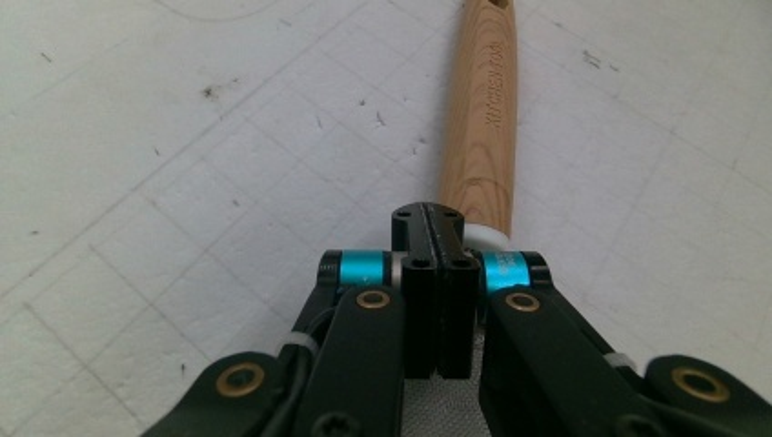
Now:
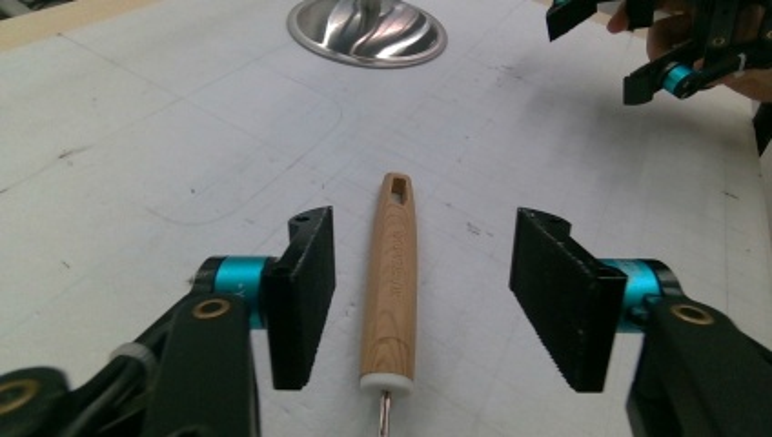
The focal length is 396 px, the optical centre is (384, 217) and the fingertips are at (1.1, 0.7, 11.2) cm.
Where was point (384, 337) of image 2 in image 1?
[475, 177]
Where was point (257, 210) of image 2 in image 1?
[296, 9]
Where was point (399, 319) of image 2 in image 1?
[497, 157]
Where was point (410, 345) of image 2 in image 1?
[509, 193]
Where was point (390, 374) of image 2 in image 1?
[482, 226]
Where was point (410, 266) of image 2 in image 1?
[511, 91]
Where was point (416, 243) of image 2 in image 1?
[516, 65]
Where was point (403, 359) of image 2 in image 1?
[500, 210]
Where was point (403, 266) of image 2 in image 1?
[503, 89]
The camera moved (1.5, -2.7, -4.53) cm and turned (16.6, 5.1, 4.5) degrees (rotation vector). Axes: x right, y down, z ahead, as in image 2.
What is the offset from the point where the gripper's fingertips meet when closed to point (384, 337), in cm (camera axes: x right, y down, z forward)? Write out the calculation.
Match in image 1: (475, 177)
Lens distortion: small
With the camera's turn undone = (475, 177) rotated by (-16.6, -5.1, -4.5) degrees = (440, 287)
Disparity in x = 440 - 384 = 56 px
Pixels from centre = 440 - 384 = 56 px
Depth = (focal length × move right - pixels from centre × move ahead) / disparity = (396 × 1.5 - 56 × (-4.53)) / 56 = (594 - (-253.68)) / 56 = 847.68 / 56 = 15.1 cm
Right of the camera = (x - centre x) × depth / focal length = (384 - 384) × 15.1 / 396 = 0.0 cm
Down from the camera = (y - centre y) × depth / focal length = (337 - 217) × 15.1 / 396 = 4.6 cm
From the fingertips = (right, down, depth) - fingertips = (0.0, 4.6, 15.1) - (1.1, 0.7, 11.2) = (-1.1, 3.9, 3.9) cm
Between the fingers? no
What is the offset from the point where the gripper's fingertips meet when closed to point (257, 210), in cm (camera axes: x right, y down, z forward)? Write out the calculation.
Match in image 1: (296, 9)
Lens distortion: small
With the camera's turn undone = (296, 9) rotated by (-16.6, -5.1, -4.5) degrees = (258, 144)
Disparity in y = 144 - 210 = -66 px
Pixels from centre = 144 - 217 = -73 px
Depth = (focal length × move down - pixels from centre × move ahead) / disparity = (396 × (-2.7) - (-73) × (-4.53)) / (-66) = (-1069.2 - 330.69) / (-66) = -1399.89 / (-66) = 21.2 cm
Right of the camera = (x - centre x) × depth / focal length = (257 - 384) × 21.2 / 396 = -6.8 cm
Down from the camera = (y - centre y) × depth / focal length = (210 - 217) × 21.2 / 396 = -0.4 cm
From the fingertips = (right, down, depth) - fingertips = (-6.8, -0.4, 21.2) - (1.1, 0.7, 11.2) = (-7.9, -1.1, 10.0) cm
Between the fingers? no
